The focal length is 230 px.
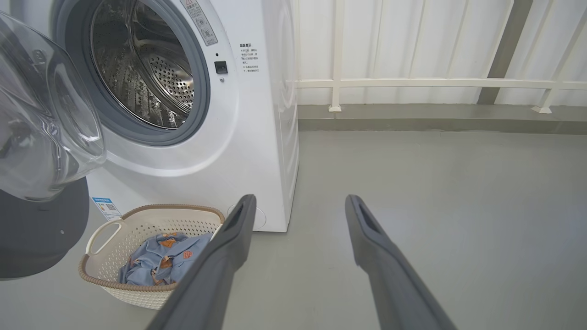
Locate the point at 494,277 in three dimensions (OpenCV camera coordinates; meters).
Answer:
(0.474, 0.265, 0.510)

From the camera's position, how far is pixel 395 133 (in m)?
1.21

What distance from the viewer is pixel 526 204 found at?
0.70 m

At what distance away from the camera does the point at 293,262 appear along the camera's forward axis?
58.4 centimetres

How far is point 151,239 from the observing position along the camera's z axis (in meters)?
0.59

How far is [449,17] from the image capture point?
1.04 metres

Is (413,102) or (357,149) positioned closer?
(357,149)

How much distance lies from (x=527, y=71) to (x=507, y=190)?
75.8 centimetres

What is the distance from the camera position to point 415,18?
41.70 inches

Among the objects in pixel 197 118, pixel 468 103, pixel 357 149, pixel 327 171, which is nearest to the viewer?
pixel 197 118

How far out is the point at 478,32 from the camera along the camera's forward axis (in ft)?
3.47

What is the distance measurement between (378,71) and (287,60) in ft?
2.65

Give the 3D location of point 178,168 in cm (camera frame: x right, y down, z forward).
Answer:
(-28.5, 1.2, 57.0)

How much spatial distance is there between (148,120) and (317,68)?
89.9cm

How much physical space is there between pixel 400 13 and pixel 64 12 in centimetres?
122.8

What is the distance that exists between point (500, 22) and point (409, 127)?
0.63 m

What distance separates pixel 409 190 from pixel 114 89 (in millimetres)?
979

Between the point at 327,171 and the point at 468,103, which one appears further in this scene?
the point at 468,103

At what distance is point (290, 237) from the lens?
656 millimetres

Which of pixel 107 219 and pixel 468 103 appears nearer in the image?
pixel 107 219

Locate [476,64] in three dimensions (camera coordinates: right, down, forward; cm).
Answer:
(95.3, -51.5, 113.7)

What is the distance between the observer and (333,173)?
3.034 ft

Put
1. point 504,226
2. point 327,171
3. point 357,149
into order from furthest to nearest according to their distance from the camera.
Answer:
point 357,149 → point 327,171 → point 504,226
